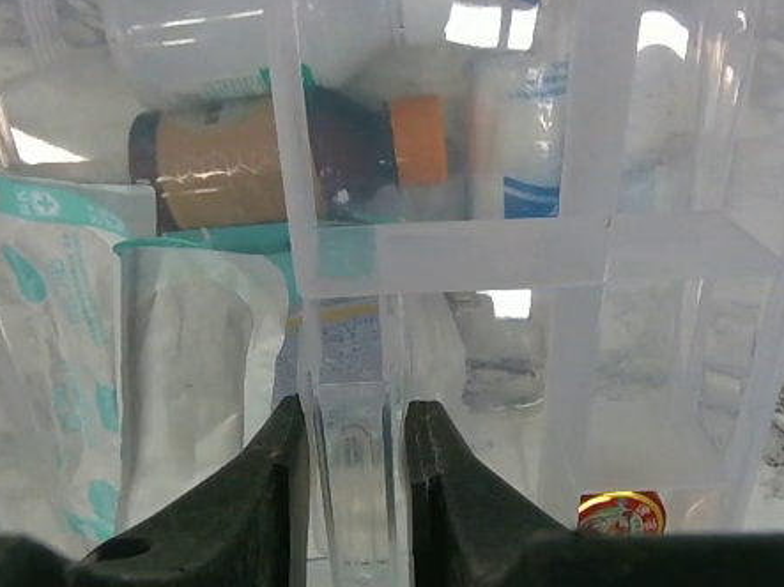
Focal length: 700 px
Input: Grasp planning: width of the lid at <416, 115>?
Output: 1.6 centimetres.
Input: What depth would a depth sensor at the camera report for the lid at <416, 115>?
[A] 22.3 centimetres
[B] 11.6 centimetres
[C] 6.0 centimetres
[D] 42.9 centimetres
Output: A
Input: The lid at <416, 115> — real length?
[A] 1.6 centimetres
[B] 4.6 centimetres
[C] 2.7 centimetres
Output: C
